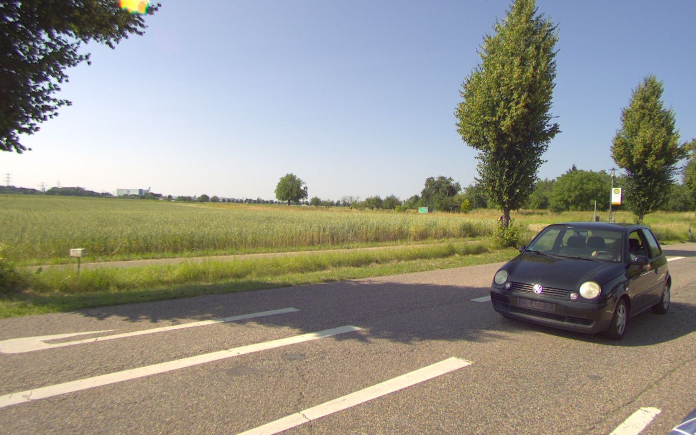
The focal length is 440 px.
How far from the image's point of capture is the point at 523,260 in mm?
6562

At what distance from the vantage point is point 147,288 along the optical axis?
8.59 meters

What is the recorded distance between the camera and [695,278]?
11.1m

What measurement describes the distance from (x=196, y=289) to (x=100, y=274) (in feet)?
7.45

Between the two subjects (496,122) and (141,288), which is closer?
(141,288)

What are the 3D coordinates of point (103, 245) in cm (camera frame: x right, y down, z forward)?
(-789, 86, 1391)

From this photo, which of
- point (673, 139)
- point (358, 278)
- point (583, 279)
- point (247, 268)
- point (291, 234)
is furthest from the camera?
point (673, 139)

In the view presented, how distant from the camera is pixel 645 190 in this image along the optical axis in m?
32.4

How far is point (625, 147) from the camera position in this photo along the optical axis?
32.1 m

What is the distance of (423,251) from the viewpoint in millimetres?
16181

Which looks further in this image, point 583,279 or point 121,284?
point 121,284

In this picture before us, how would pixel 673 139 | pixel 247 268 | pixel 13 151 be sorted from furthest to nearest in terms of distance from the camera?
pixel 673 139 > pixel 247 268 > pixel 13 151

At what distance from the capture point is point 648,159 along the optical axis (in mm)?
32235

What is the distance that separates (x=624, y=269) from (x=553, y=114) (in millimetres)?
14191

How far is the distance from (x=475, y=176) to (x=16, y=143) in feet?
56.2

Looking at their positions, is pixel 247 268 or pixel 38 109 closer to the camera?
pixel 38 109

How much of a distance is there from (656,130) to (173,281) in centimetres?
3389

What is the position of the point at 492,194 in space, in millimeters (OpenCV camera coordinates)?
(6535, -1003, 20062)

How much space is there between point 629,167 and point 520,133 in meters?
19.2

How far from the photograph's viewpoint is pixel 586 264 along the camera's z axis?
5.89 metres

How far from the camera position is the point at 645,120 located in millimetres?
32219

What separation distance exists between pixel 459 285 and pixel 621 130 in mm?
30517

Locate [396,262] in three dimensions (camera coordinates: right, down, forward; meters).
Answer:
(1.58, 1.42, 14.55)
